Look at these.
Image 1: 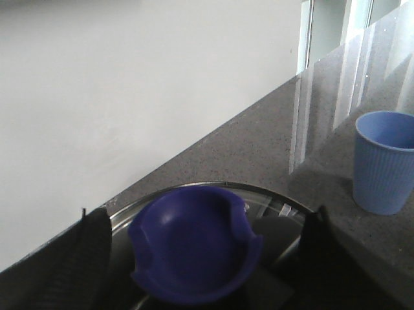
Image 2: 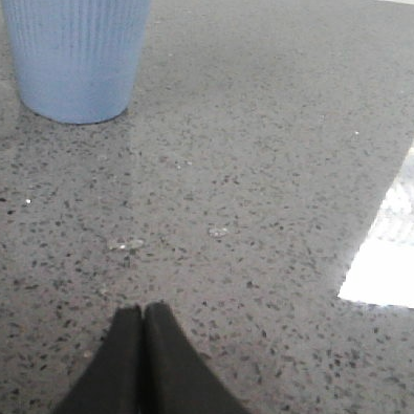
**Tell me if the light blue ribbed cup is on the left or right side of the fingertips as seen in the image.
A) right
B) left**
B

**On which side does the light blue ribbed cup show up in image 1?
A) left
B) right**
B

